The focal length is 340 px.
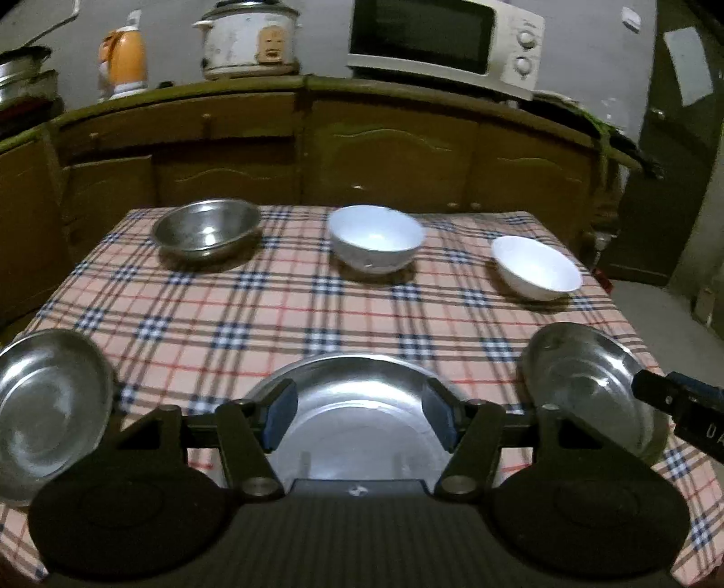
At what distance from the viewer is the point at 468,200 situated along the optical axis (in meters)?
0.725

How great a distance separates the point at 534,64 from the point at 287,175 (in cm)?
65.3

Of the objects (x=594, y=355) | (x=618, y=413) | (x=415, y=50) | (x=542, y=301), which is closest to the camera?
(x=618, y=413)

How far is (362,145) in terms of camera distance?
65.6cm

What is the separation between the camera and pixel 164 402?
0.861 ft

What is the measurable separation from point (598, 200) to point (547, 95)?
1.062ft

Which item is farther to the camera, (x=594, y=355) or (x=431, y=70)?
(x=431, y=70)

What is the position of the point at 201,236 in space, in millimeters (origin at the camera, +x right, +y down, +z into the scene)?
(-244, -111, 469)

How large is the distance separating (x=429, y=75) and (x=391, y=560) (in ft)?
2.670

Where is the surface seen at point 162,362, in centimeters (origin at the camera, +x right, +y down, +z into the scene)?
(-19.9, 5.4, 29.6)

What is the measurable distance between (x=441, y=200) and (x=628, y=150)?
0.595 metres

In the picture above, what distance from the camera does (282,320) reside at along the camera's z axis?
1.192 ft

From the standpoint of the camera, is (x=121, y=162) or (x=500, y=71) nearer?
(x=500, y=71)

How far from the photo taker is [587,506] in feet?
0.148

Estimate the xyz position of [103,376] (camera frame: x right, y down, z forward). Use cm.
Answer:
(-24.2, 6.3, 24.5)

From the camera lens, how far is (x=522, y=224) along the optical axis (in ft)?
2.174

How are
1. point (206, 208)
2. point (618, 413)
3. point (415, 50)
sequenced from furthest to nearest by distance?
point (415, 50) > point (206, 208) > point (618, 413)

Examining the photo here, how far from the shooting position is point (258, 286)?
404 mm

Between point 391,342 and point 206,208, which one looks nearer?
point 391,342

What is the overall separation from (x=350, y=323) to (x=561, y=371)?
247mm

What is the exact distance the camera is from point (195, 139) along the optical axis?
61.4 cm

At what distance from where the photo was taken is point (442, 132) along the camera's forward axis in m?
0.633

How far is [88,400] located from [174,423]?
26.4 cm
